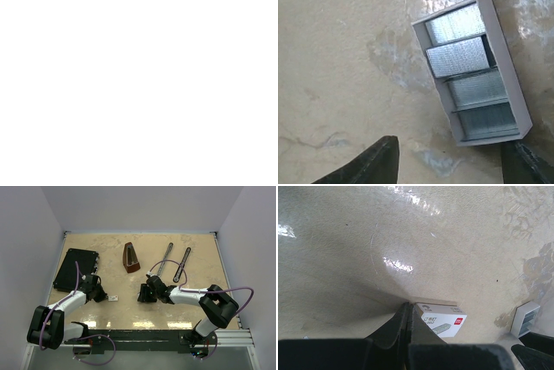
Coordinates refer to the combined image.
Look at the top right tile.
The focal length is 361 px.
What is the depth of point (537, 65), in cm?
13.4
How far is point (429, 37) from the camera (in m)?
0.142
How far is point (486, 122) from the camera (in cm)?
13.8
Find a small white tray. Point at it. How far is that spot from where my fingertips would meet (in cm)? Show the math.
Where the fingertips would meet: pixel (449, 144), depth ~ 14.9 cm
Small white tray: pixel (505, 49), depth ~ 13.4 cm
Ahead = object depth - fingertip depth = 13.4 - 14.9 = -1.5 cm
Right of the fingertips ~ 2.1 cm
Down from the fingertips ~ -3.7 cm
Total distance = sqrt(ahead**2 + right**2 + down**2) = sqrt((-1.5)**2 + 2.1**2 + (-3.7)**2) = 4.5 cm
